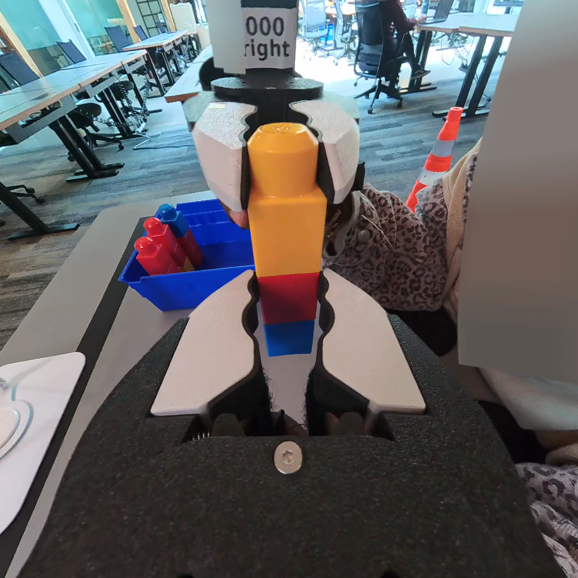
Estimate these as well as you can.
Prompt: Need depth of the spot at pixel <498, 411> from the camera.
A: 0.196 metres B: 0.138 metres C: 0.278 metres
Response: C

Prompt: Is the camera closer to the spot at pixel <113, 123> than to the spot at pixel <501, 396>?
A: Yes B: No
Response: B

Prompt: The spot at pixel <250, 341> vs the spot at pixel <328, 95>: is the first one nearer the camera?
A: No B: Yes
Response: B

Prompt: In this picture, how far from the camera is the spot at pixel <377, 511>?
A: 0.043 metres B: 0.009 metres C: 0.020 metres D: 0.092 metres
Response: A

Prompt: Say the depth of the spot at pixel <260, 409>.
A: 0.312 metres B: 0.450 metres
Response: A

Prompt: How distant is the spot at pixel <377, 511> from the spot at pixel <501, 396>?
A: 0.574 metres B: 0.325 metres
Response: B

